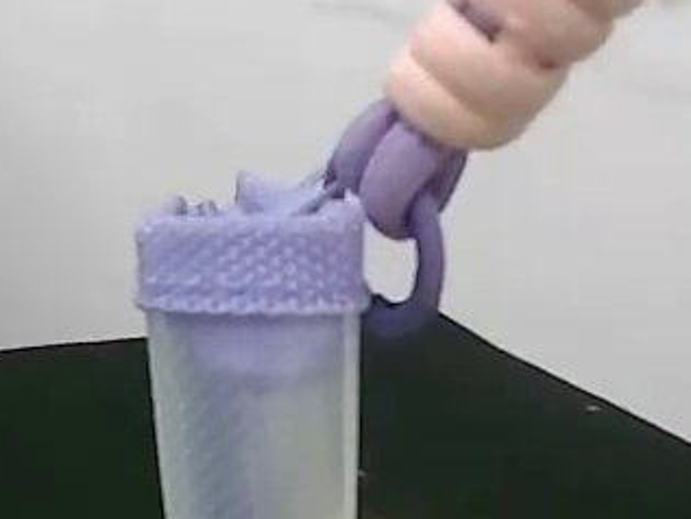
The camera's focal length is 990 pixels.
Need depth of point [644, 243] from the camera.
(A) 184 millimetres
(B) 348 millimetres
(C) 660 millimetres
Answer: C
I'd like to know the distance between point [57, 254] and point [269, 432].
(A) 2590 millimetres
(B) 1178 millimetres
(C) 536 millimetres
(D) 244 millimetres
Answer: B
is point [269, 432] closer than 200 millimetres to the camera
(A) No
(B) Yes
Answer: B
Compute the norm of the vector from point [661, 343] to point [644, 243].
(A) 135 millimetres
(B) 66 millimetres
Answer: B
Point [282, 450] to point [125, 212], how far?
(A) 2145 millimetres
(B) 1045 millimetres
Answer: B
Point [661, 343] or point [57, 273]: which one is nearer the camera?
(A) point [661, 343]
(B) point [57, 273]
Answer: A
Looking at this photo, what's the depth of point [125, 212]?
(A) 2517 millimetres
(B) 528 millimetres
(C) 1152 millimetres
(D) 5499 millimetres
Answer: C
